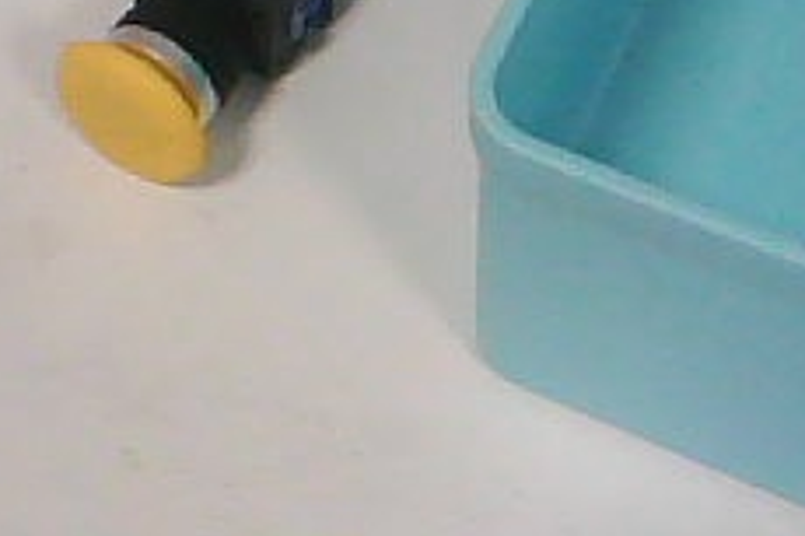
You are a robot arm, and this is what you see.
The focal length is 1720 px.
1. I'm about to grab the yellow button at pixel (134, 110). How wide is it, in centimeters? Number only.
3.9
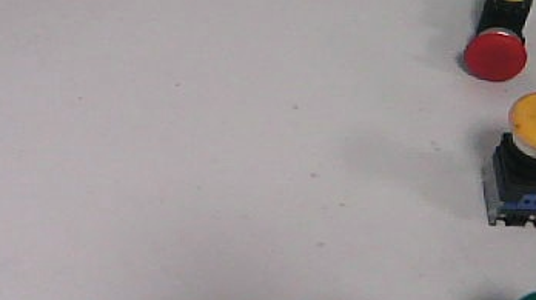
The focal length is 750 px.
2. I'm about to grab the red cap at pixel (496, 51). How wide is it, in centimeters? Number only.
3.7
